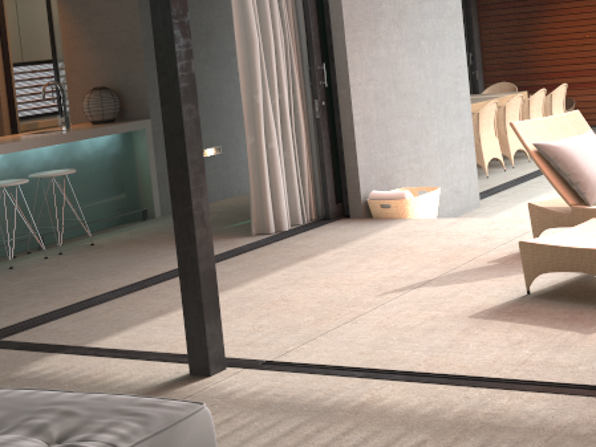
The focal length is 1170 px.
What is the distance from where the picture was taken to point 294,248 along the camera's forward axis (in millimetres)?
8600

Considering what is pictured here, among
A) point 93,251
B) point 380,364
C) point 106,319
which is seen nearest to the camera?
point 380,364

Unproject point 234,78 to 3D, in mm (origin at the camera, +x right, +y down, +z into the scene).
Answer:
(-638, -1451, 11721)

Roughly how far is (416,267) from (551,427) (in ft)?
10.5

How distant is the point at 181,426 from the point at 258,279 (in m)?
4.04

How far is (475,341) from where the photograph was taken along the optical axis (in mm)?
5628

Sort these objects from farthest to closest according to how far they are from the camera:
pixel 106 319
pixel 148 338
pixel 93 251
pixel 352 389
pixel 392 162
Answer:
pixel 392 162 → pixel 93 251 → pixel 106 319 → pixel 148 338 → pixel 352 389

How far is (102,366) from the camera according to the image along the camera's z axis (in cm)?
586

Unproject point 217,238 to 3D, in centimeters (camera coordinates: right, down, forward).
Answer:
(-63, 11, 931)

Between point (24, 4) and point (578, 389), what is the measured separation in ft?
30.2

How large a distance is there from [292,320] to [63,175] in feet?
13.8

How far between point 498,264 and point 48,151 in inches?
171

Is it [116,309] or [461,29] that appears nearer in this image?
[116,309]

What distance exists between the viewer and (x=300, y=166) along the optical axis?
9.57 m

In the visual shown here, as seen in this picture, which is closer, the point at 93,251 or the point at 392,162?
the point at 93,251

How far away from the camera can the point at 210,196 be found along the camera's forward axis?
11427 millimetres

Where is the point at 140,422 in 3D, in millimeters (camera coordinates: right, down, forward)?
(-466, 585, 3595)

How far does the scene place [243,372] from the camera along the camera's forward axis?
5.49 m

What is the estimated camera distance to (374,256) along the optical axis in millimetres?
7972

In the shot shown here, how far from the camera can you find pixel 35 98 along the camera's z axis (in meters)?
13.3

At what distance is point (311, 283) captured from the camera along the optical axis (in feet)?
24.1

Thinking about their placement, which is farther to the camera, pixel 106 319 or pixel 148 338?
pixel 106 319

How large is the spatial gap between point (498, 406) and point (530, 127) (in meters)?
3.49
